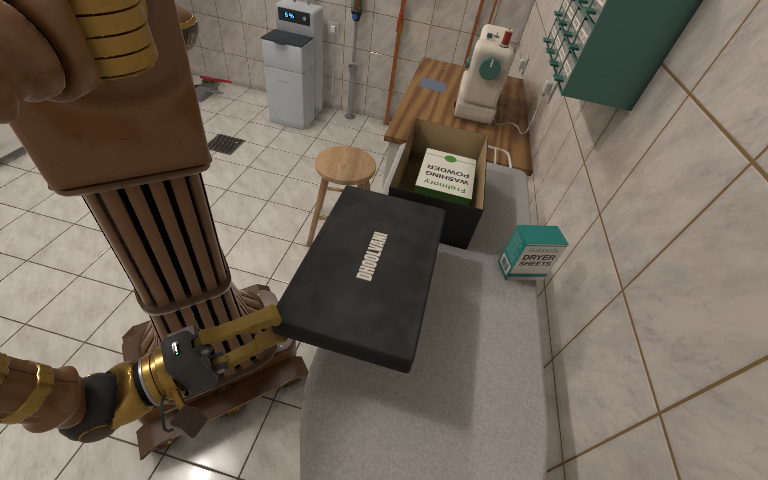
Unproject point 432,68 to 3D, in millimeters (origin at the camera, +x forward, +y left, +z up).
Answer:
(1840, -248, 878)

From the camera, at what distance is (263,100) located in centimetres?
294.3

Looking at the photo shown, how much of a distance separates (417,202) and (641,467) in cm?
52.2

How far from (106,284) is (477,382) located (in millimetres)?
1717

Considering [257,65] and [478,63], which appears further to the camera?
[257,65]

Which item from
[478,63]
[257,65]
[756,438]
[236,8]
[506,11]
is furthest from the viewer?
[257,65]

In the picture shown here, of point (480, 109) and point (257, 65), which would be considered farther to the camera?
point (257, 65)

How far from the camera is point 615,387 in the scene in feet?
1.79

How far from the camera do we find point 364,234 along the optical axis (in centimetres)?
60.9

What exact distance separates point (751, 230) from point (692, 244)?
79mm

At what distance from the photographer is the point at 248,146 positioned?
8.088ft

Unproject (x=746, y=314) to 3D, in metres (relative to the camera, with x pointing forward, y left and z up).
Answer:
(0.373, -0.377, -0.077)

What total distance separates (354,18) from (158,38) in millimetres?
2241

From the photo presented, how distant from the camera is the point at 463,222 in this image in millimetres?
732

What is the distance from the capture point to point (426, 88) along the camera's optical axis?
1.65 m

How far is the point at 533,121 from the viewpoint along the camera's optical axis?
146.2 centimetres

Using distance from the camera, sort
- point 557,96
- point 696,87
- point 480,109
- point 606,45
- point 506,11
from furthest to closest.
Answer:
point 506,11 > point 480,109 > point 557,96 > point 606,45 > point 696,87

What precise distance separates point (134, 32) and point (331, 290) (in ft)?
1.24

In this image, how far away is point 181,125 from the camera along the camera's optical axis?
0.58 metres

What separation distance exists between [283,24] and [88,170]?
7.603ft

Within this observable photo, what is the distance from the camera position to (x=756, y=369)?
0.35 metres

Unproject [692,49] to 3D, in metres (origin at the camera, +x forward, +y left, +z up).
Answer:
(0.574, -0.493, 0.304)

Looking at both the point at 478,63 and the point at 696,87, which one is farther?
the point at 478,63
